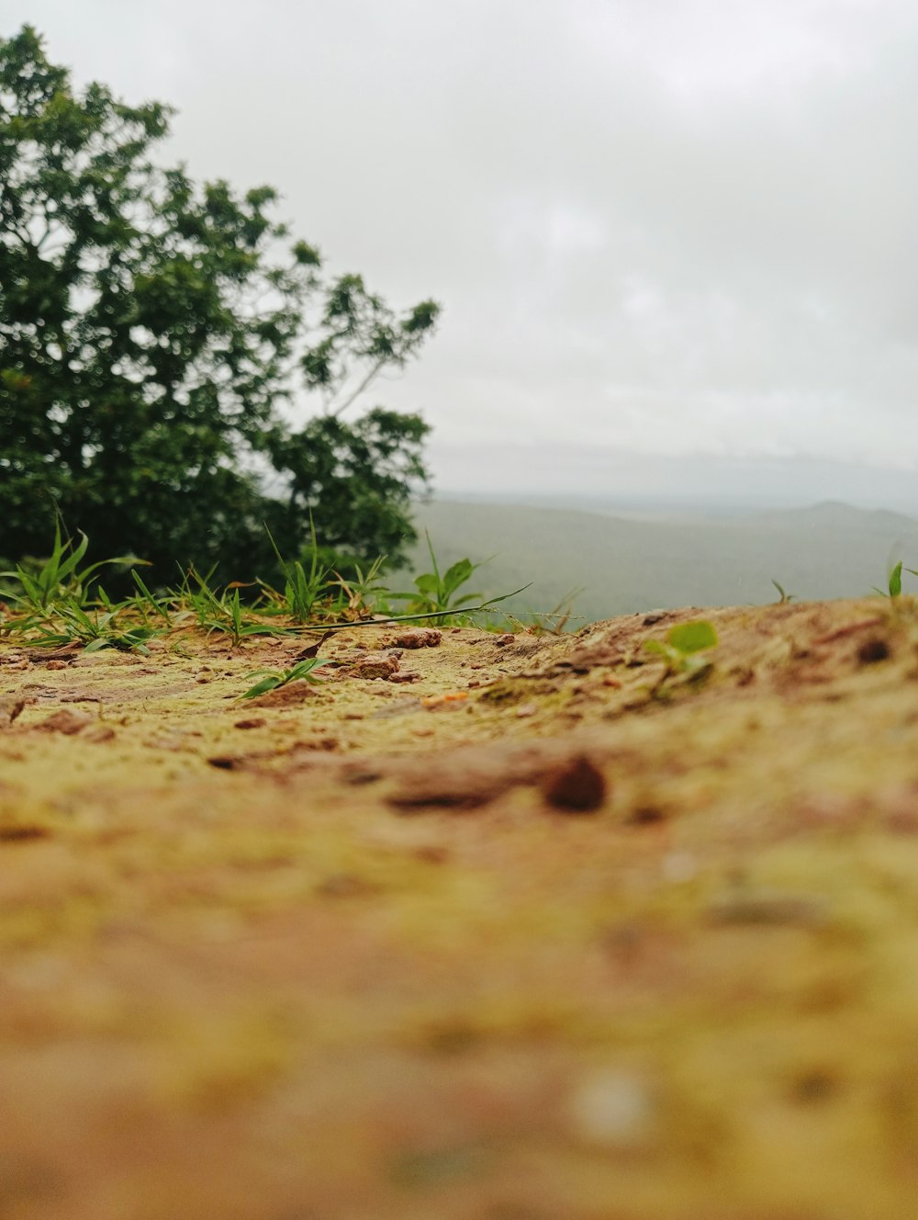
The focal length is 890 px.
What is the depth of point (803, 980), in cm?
13.1
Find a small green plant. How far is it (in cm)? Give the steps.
Position in the image: (93, 629)
Edges: (38, 625), (161, 633)
Span in the image = sqrt((161 - 38)^2 + (633 - 625)^2) = 123 px
True span: about 7.7 cm
Depth = focal length * true span / span in the image = 890 * 7.7 / 123 = 55.7 cm
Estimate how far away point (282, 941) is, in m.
0.147
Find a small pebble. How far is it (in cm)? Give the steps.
Position in the image: (613, 1109)
Edges: (572, 1097), (654, 1123)
Span in the image = sqrt((654 - 572)^2 + (1123 - 1097)^2) = 86 px
True span: about 1.2 cm
Depth = focal length * true span / span in the image = 890 * 1.2 / 86 = 12.4 cm
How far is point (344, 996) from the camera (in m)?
0.137
